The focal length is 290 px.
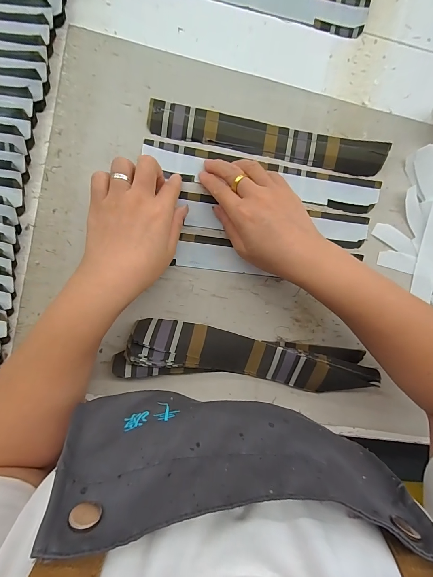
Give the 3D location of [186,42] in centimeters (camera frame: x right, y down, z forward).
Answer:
(-3.1, -25.6, 29.9)

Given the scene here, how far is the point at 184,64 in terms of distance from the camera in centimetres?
30.0

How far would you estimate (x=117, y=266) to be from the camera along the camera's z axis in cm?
22.6

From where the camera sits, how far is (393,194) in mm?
334

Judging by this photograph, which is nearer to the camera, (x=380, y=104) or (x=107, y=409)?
(x=107, y=409)

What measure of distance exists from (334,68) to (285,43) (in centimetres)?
6.1

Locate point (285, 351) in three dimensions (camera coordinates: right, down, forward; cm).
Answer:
(7.5, 6.8, 30.9)

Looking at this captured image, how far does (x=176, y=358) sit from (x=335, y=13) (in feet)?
1.33

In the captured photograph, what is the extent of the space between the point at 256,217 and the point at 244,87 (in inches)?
6.37

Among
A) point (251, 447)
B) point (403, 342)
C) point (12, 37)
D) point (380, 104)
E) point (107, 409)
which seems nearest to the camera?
point (251, 447)

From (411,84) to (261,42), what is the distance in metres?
0.18

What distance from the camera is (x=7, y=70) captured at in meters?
0.27

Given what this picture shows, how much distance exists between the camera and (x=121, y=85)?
29.3cm

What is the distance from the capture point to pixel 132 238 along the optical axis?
23.2cm

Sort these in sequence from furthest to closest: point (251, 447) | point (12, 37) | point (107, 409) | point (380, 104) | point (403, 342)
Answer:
point (380, 104) > point (12, 37) > point (403, 342) > point (107, 409) > point (251, 447)

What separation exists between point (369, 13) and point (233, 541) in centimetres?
48.8

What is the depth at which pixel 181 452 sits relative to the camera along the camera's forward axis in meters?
0.17

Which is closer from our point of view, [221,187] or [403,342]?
[403,342]

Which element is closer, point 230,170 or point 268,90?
point 230,170

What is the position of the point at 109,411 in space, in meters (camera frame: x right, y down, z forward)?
(-0.078, 0.090, 0.210)

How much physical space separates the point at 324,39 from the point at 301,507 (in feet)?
1.41

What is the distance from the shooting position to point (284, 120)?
0.32m

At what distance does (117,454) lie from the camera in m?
0.17
